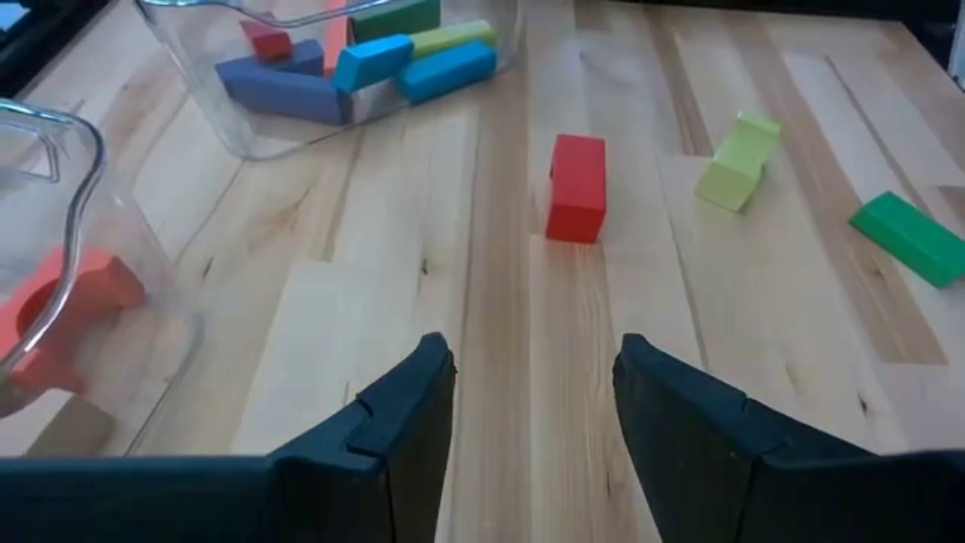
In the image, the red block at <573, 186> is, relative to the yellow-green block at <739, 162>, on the left.
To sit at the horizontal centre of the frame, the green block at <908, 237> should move left.
